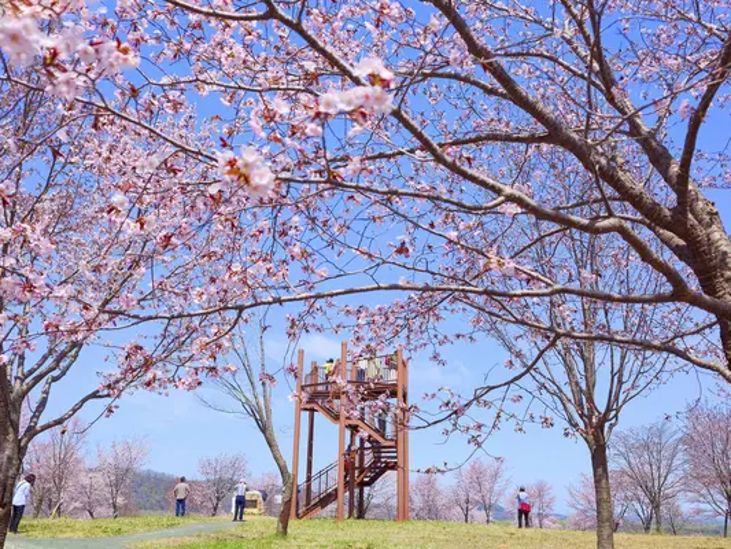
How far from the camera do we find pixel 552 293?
340 cm

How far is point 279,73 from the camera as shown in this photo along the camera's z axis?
4.64 m

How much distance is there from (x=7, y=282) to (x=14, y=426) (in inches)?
183

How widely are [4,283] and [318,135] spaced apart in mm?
1992

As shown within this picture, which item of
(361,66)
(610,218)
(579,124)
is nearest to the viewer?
(361,66)

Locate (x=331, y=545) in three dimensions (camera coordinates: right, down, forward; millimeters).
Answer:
(-556, 4380, 9676)

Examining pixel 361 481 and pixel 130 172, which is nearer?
pixel 130 172

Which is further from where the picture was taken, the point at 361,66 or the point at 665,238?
the point at 665,238

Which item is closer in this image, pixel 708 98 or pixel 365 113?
pixel 365 113

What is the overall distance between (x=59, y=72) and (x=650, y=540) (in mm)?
15977

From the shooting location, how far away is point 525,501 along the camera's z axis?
20076 millimetres

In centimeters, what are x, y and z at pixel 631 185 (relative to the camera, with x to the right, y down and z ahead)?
(186, -62, 419)

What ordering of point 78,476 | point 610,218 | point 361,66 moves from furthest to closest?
point 78,476, point 610,218, point 361,66

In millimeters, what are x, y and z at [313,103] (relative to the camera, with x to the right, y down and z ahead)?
(-263, -861, 3014)

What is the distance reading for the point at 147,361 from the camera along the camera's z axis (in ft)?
14.6

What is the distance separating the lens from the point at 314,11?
501cm

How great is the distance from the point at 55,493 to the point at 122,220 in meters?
40.4

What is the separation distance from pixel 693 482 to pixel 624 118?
3951 cm

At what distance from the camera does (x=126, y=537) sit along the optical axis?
11689mm

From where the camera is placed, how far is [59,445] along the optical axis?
112ft

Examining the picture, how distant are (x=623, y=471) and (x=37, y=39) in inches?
1607

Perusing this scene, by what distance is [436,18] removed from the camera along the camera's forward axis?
16.9 ft

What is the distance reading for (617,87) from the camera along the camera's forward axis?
4782 mm
